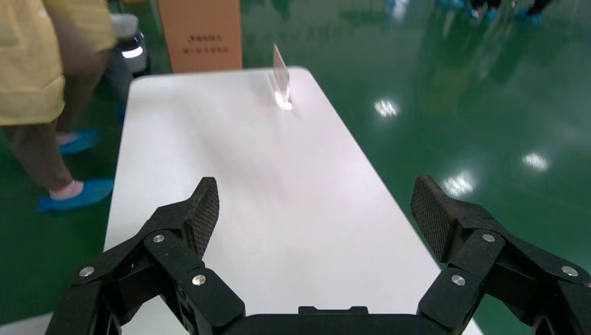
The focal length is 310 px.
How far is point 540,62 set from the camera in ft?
8.12

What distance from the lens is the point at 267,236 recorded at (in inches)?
22.11

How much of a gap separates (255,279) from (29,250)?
1.23 m

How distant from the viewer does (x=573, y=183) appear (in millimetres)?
1571

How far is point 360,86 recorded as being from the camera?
219.0 cm

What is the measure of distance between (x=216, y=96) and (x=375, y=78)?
1.72 meters

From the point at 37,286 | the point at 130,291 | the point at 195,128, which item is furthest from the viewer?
the point at 37,286

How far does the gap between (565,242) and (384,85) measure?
1379 millimetres

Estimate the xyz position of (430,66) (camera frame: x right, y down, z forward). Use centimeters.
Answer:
(106.9, -79.3, 239.8)

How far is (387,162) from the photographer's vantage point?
1.65 meters

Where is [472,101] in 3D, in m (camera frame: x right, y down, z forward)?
(1.201, -0.445, 2.057)

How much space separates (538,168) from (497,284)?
1985mm

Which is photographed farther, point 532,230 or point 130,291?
point 532,230

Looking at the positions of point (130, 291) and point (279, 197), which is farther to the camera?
point (279, 197)

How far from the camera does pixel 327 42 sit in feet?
8.90

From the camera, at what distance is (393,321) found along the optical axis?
0.07 m

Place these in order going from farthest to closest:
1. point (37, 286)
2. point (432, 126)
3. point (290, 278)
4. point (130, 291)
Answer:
point (432, 126) > point (37, 286) > point (290, 278) > point (130, 291)

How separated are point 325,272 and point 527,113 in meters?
2.14

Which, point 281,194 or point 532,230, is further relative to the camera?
point 532,230

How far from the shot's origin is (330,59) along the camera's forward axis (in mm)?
2485

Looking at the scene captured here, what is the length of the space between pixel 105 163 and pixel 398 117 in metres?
1.69

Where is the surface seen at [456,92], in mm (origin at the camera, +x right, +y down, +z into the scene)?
(1133, -531, 2139)

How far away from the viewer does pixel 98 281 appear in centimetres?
8.4
